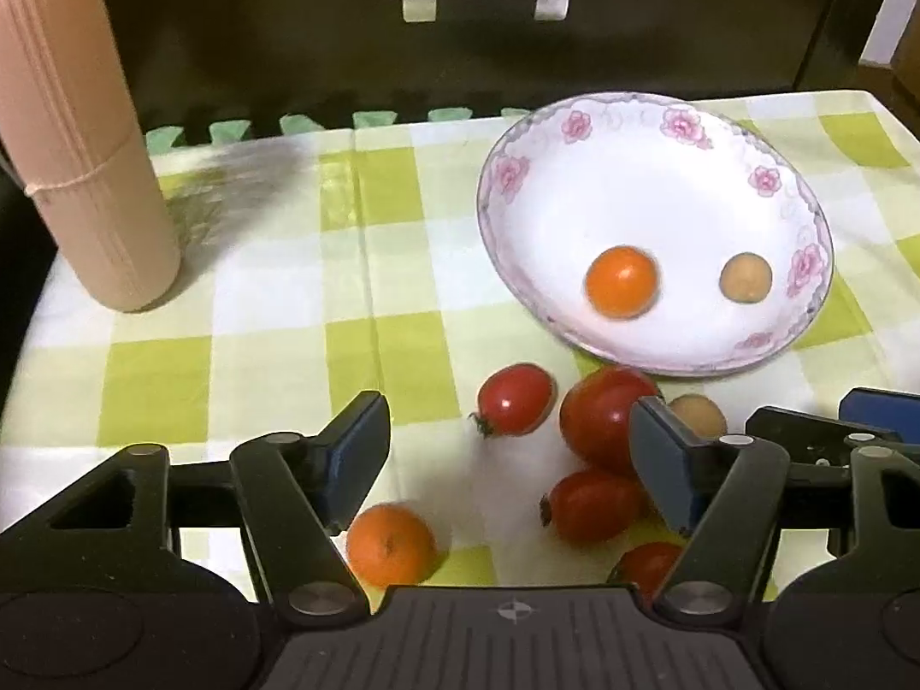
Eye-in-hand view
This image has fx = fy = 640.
Question: From the camera's view, the large tomato at (593, 415) is on which side of the brown round fruit at (746, 280): right or left?
Answer: left

Question: Which direction, right or left, is a sideways-moving arm going if it passes over the brown round fruit at (746, 280) before the large tomato at (593, 415)?
Answer: left

